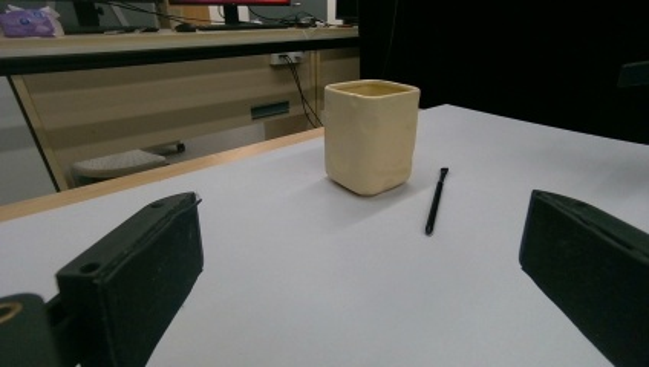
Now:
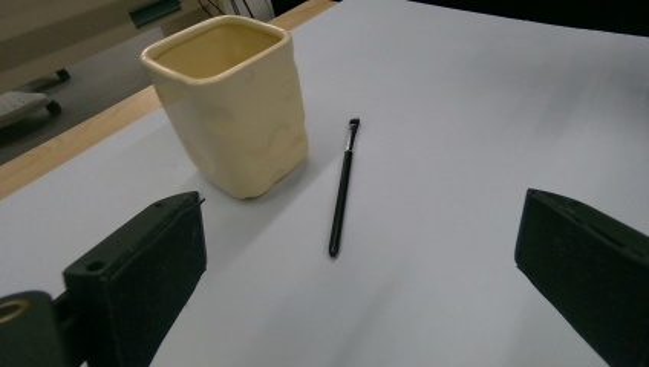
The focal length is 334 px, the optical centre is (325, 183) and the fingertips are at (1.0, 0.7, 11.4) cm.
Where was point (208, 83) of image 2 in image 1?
[372, 98]
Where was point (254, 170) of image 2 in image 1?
[375, 171]
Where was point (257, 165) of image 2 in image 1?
[379, 169]
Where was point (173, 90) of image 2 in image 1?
[342, 106]
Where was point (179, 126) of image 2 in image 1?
[329, 135]
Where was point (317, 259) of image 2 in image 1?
[415, 235]
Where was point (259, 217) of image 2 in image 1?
[369, 208]
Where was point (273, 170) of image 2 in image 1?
[387, 177]
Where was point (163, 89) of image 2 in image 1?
[330, 108]
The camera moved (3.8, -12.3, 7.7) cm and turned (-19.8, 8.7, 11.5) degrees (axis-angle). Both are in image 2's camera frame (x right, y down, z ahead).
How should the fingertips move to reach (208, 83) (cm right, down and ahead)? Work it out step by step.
In image 1: (372, 98)
Lens distortion: small
With the camera's turn undone = (372, 98) rotated by (19.8, -8.7, -11.5) degrees = (291, -45)
Disparity in y = -45 − 83 = -128 px
Pixels from centre = -45 − 183 = -228 px
Depth = (focal length × move down − pixels from centre × move ahead) / disparity = (334 × (-12.3) − (-228) × 7.7) / (-128) = (-4108.2 − (-1755.6)) / (-128) = -2352.6 / (-128) = 18.4 cm
Right of the camera = (x − centre x) × depth / focal length = (208 − 325) × 18.4 / 334 = -6.4 cm
Down from the camera = (y − centre y) × depth / focal length = (83 − 183) × 18.4 / 334 = -5.5 cm
Offset = (right, down, depth) − fingertips = (-6.4, -5.5, 18.4) − (1.0, 0.7, 11.4) = (-7.4, -6.2, 7.0) cm
Between the fingers? no
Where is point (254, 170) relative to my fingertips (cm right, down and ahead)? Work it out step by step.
In image 1: (375, 171)
Lens distortion: small
With the camera's turn undone = (375, 171) rotated by (19.8, -8.7, -11.5) degrees = (310, 45)
Disparity in y = 45 − 170 = -125 px
Pixels from centre = 45 − 183 = -138 px
Depth = (focal length × move down − pixels from centre × move ahead) / disparity = (334 × (-12.3) − (-138) × 7.7) / (-125) = (-4108.2 − (-1062.6)) / (-125) = -3045.6 / (-125) = 24.4 cm
Right of the camera = (x − centre x) × depth / focal length = (254 − 325) × 24.4 / 334 = -5.2 cm
Down from the camera = (y − centre y) × depth / focal length = (170 − 183) × 24.4 / 334 = -0.9 cm
Offset = (right, down, depth) − fingertips = (-5.2, -0.9, 24.4) − (1.0, 0.7, 11.4) = (-6.2, -1.6, 13.0) cm
Between the fingers? no
